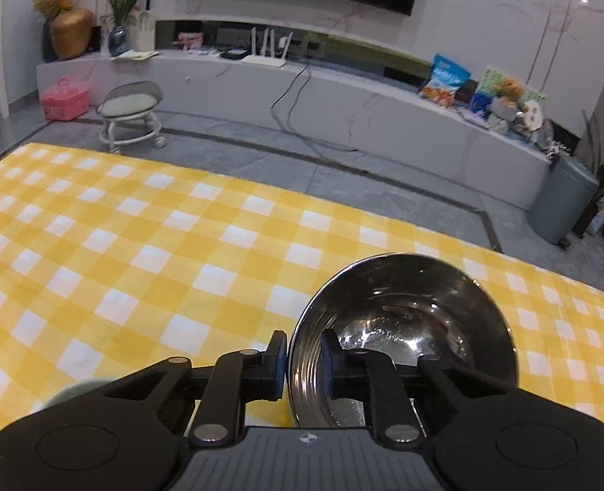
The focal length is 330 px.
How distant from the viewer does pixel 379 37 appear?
126.1 cm

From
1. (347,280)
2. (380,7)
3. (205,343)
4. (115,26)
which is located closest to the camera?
(347,280)

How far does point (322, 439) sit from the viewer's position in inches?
2.23

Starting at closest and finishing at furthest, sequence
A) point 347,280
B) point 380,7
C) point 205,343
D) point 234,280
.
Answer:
point 347,280 → point 205,343 → point 234,280 → point 380,7

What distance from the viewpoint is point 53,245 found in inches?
9.46

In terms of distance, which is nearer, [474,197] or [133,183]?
[133,183]

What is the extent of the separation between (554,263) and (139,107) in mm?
1792

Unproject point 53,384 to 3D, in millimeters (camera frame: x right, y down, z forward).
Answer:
(-166, 90, 154)

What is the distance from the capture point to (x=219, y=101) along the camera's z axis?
1370mm

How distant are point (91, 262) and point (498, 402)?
28.7cm

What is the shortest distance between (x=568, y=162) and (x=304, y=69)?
1.245m

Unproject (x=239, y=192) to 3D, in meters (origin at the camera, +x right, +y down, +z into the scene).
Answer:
(-0.067, -0.057, 0.343)

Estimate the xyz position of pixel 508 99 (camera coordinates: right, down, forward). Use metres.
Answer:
(0.970, -0.707, 1.209)

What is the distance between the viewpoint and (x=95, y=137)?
120.2cm

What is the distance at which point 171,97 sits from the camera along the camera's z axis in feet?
4.547

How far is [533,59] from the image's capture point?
42.96 inches

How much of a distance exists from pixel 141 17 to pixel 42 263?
1756mm

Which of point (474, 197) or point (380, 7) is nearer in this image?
point (380, 7)

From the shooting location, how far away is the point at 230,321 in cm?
22.4

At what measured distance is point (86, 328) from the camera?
0.632 feet

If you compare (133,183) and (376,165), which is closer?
(133,183)

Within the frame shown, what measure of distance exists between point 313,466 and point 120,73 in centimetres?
184.2

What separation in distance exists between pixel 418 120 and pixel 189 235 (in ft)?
4.138
